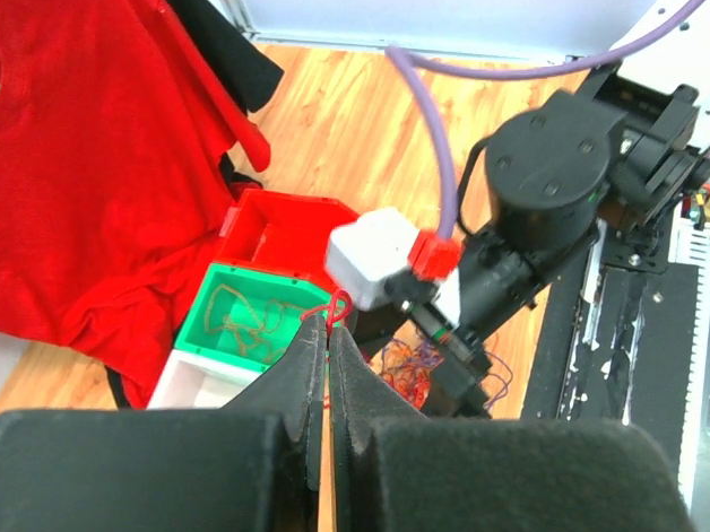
deeper object, the spot at (33,110) vs the spot at (548,20) = spot at (548,20)
the spot at (496,55) or the spot at (85,171) in front = spot at (85,171)
depth order the spot at (488,241) vs the spot at (551,228) - farther = spot at (488,241)
the spot at (500,294) depth (from camera) (cm) = 30.1
3D distance between the spot at (85,171) and the spot at (500,294) (cm) = 50.0
the spot at (496,55) to the spot at (488,241) dist (cm) = 69.9
